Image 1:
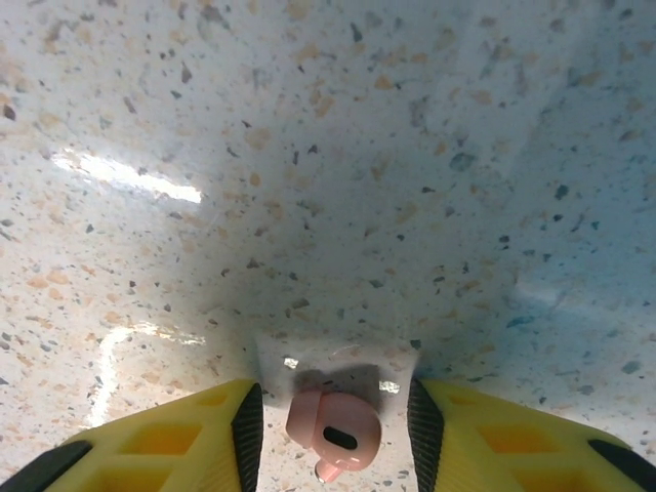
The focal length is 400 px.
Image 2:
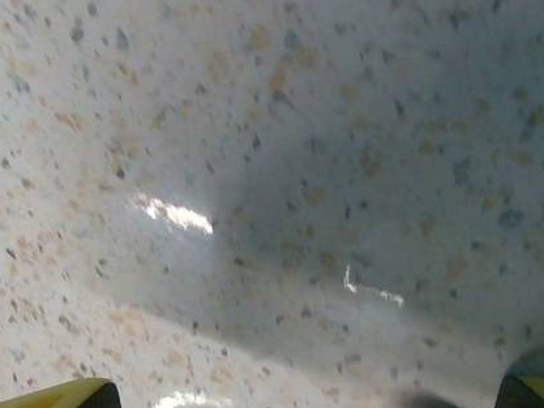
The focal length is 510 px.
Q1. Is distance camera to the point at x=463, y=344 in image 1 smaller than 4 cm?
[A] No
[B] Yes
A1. A

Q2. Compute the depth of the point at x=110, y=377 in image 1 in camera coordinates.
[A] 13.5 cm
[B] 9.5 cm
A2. B

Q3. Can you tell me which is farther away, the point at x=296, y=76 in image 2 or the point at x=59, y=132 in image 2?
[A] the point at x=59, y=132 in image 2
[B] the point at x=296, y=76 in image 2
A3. A

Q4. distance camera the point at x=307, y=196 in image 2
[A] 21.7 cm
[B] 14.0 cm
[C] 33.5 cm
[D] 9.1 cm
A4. D

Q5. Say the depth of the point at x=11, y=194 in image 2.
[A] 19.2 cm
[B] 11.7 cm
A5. B

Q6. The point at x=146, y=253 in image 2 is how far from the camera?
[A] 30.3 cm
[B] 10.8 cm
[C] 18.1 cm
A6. B

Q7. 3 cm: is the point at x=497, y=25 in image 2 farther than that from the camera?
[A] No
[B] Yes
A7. B

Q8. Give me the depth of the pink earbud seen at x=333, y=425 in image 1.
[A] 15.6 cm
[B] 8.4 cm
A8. B

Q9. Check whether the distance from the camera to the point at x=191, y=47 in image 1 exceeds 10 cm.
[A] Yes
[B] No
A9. B

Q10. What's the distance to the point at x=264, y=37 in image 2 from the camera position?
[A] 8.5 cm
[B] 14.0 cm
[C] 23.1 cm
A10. A

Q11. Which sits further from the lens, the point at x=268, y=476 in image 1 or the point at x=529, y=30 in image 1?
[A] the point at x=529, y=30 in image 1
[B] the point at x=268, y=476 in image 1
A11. B

